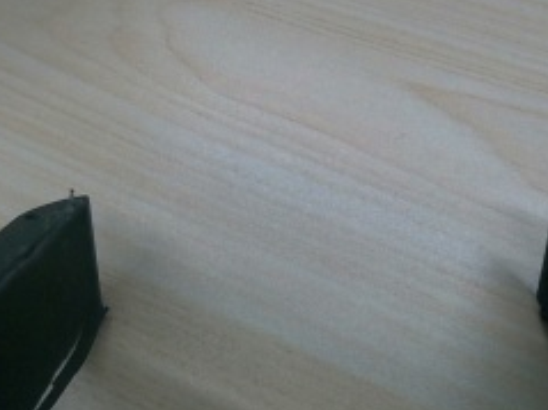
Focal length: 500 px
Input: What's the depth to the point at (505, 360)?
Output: 9.5 centimetres
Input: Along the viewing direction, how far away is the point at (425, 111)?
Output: 12.0 centimetres
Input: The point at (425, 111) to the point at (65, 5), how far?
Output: 10.2 centimetres
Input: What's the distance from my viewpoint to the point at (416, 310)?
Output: 9.9 centimetres
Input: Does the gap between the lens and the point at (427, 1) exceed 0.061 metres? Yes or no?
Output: yes
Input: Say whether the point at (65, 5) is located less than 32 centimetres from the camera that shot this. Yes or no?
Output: yes
